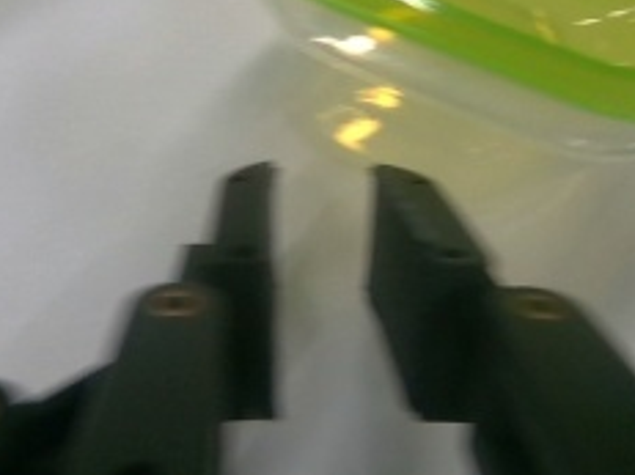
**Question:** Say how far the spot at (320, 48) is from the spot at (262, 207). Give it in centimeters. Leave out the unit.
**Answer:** 6.6

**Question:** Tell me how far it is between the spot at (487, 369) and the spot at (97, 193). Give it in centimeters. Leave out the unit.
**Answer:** 9.2

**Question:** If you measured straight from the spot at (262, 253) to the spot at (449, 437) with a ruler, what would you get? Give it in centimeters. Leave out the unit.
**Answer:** 6.1

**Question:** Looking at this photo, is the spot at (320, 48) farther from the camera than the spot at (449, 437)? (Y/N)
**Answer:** Y

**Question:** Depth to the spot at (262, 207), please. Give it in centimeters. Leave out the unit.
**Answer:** 9.6

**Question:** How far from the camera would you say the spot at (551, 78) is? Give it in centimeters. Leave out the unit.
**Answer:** 14.1

